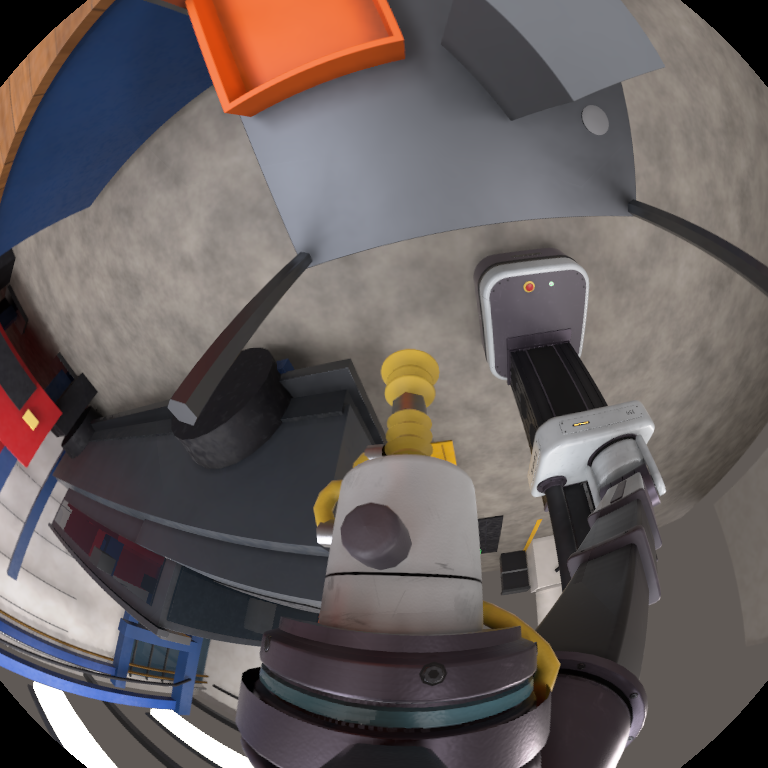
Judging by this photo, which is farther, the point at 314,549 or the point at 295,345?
the point at 295,345

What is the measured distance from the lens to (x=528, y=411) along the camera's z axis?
100.3cm

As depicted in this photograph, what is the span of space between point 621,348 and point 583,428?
1.33 m

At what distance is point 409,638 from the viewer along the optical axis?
0.109 feet

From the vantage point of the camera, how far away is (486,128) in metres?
0.33

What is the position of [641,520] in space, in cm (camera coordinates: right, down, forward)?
(25.5, 13.5, 18.7)

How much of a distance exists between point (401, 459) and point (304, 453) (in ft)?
3.71

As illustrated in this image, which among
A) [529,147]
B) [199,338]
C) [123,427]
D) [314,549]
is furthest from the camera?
[123,427]

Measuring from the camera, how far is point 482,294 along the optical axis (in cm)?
106.6

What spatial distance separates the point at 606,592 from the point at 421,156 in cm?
57.3

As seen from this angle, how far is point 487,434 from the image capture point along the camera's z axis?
1.99m

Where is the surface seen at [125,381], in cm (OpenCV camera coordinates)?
(-241.4, -2.3, 197.9)

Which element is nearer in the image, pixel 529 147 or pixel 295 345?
pixel 529 147

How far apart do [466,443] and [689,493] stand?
17.616 ft

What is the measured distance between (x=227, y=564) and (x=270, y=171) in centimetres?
131.8

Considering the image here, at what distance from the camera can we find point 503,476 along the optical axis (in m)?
2.38

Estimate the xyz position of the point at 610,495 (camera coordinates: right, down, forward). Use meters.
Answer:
(0.421, 0.207, 0.401)

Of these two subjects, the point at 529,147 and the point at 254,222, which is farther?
the point at 254,222

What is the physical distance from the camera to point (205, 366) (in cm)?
25.2

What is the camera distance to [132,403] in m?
2.20

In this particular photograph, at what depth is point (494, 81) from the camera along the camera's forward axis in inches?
9.16

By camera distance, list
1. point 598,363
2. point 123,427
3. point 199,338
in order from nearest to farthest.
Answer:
1. point 598,363
2. point 199,338
3. point 123,427

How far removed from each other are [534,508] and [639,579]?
3.42 m
